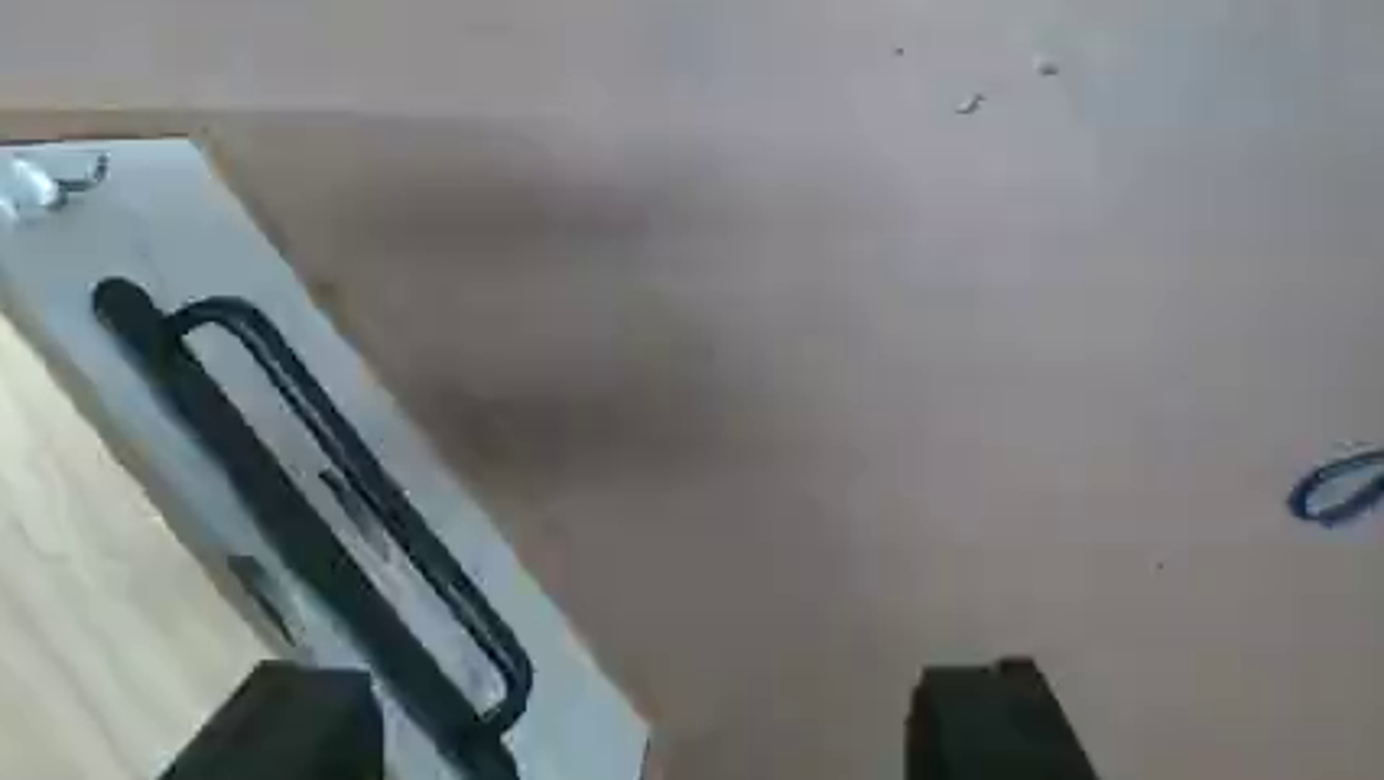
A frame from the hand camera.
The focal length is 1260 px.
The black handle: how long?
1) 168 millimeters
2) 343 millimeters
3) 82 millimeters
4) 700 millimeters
1
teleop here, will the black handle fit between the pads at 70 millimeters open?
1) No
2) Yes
2
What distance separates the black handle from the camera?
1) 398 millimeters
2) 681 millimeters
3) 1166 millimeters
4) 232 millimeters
1
